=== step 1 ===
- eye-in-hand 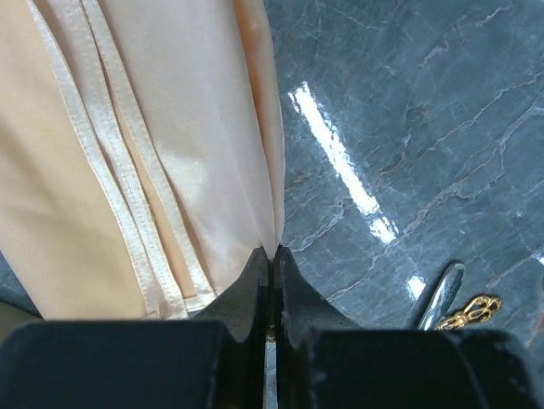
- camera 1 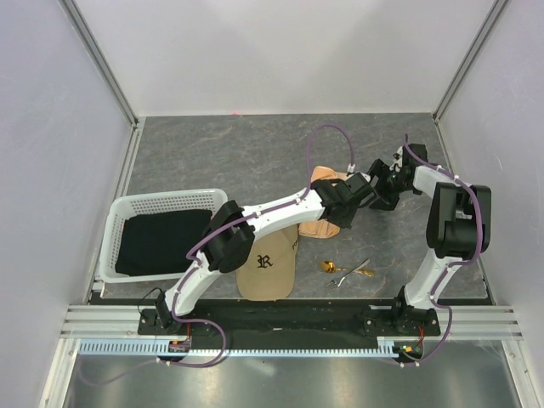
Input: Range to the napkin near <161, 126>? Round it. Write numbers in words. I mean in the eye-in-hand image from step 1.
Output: seventeen centimetres
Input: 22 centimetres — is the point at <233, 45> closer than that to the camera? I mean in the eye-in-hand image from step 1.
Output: yes
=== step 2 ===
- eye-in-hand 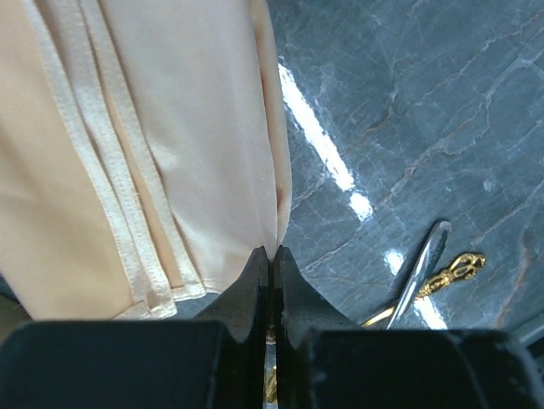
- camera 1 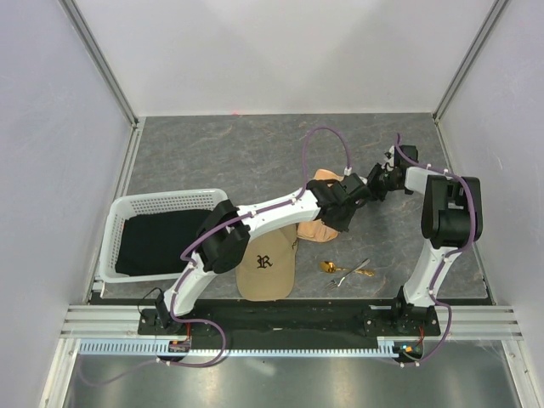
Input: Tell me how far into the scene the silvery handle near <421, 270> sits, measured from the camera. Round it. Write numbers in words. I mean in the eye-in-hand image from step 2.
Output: twenty-three centimetres
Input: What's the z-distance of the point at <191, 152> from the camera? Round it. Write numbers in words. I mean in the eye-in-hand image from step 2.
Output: seventeen centimetres
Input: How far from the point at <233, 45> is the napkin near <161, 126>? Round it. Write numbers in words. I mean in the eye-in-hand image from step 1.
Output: five centimetres
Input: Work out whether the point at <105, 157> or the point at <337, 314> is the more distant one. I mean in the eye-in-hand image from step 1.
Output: the point at <105, 157>
